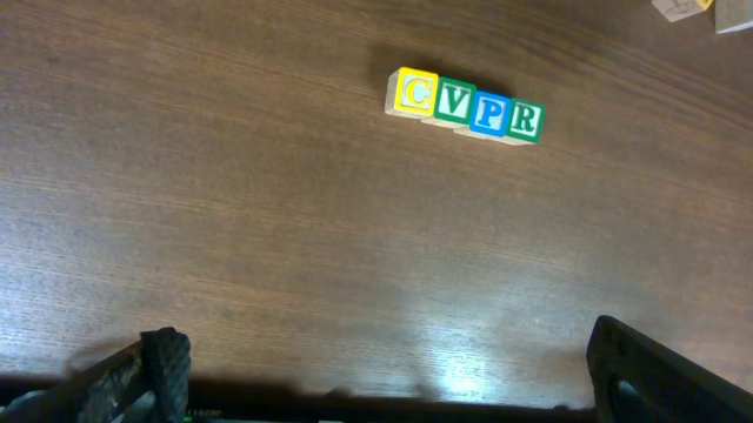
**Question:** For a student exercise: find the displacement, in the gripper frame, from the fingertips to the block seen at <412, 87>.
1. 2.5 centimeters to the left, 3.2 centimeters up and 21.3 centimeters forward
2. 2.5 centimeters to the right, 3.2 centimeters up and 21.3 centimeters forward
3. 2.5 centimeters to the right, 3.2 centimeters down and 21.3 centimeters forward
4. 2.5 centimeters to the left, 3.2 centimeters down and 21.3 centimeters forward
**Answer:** 2

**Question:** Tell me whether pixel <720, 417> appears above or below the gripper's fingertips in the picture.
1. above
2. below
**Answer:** 2

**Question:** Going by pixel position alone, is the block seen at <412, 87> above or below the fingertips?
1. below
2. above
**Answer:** 2

